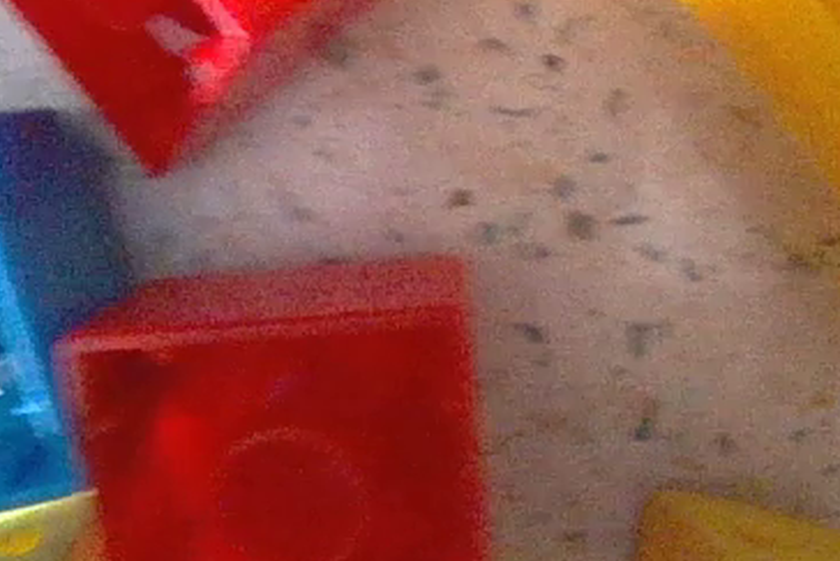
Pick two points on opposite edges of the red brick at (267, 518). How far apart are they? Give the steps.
Real span: about 3.1 cm
Endpoints: (103, 532), (484, 500)
Apparent span = sqrt((484 - 103)^2 + (532 - 500)^2) = 382 px
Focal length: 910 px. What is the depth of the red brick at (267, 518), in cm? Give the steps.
Distance = focal length * real span / apparent span = 910 * 3.1 / 382 = 7.4 cm
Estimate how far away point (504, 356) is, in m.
0.09
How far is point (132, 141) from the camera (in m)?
0.08
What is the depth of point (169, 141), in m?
0.08
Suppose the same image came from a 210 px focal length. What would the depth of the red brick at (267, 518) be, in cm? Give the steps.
Distance = focal length * real span / apparent span = 210 * 3.1 / 382 = 1.7 cm
